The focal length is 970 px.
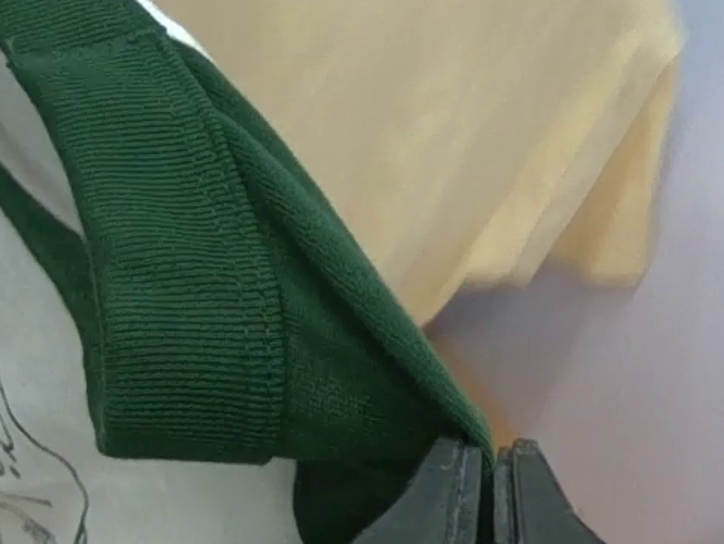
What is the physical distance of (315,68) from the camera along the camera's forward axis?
22.47 inches

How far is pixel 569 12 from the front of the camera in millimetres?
590

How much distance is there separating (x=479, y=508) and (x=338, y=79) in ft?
1.617

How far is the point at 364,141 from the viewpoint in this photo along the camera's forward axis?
0.613 metres

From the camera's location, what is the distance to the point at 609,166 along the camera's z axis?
686mm

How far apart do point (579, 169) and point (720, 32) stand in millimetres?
141

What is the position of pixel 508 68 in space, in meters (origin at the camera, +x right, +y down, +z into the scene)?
(0.092, -0.126, 0.601)

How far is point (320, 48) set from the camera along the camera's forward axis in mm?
563

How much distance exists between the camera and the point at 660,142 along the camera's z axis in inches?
27.25

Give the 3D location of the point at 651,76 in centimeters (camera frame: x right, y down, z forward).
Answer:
(19.8, -13.3, 64.5)

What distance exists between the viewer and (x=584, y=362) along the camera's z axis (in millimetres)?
803

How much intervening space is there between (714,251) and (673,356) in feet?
0.307

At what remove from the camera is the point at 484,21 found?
1.898ft

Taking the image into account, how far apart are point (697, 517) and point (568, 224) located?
0.270 m

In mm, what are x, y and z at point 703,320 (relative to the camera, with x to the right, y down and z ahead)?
(262, 37, 709)

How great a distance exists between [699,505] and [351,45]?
0.458 meters

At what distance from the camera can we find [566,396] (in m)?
0.826

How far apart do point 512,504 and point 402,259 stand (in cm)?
56.9
